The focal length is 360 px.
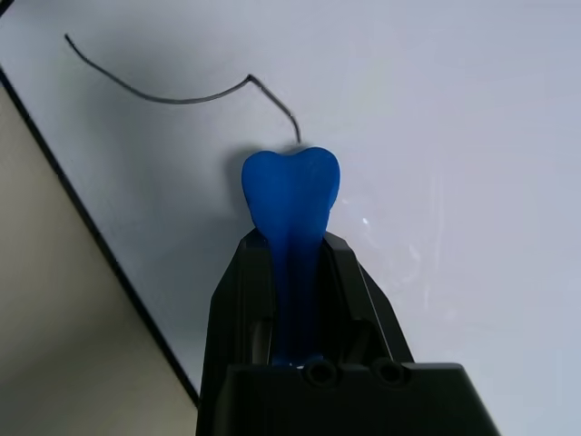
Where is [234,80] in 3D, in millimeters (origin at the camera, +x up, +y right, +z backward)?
(59, -22, -152)

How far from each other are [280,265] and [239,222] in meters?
0.050

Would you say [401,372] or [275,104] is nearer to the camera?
[401,372]

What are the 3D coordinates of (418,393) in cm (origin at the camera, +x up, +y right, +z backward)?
(-3.0, 2.3, -6.1)

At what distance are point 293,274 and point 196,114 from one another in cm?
8.5

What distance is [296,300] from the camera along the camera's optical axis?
0.387ft

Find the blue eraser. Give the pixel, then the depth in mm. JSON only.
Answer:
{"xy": [291, 187], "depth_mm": 128}

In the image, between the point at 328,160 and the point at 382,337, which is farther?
the point at 328,160

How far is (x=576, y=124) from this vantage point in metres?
0.152

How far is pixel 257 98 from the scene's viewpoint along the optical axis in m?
0.153

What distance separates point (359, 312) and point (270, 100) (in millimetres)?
100

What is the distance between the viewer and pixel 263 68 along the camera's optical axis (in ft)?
0.494

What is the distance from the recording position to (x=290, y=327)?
0.117m

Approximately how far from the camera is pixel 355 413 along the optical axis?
2.24 inches

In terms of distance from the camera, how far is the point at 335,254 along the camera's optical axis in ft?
0.357

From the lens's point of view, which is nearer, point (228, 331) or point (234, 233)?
point (228, 331)

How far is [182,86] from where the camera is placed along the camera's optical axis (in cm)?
15.5

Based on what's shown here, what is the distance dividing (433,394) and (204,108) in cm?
13.7
